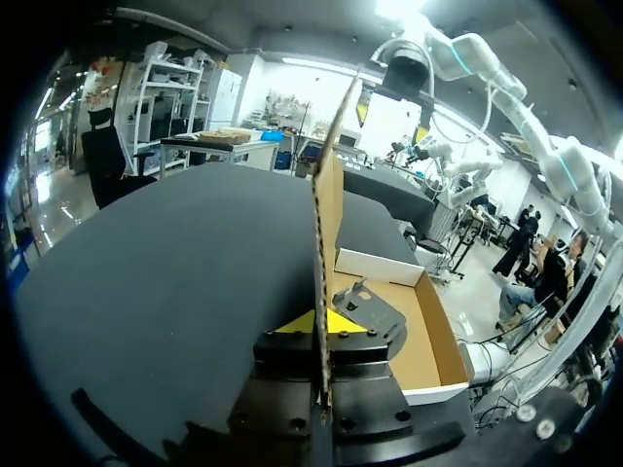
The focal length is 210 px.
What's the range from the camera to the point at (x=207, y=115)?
That's 2671 mm.
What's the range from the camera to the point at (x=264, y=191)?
That's 520 mm.
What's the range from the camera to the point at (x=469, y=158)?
That's 1047 mm.
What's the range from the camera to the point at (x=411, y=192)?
That's 1150 mm.
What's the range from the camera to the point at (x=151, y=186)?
That's 391 mm.
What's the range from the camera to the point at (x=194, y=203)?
That's 371 mm.
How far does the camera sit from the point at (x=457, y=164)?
Roughly 1100 mm.
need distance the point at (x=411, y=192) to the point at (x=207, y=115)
Roughly 3485 mm in a straight line.
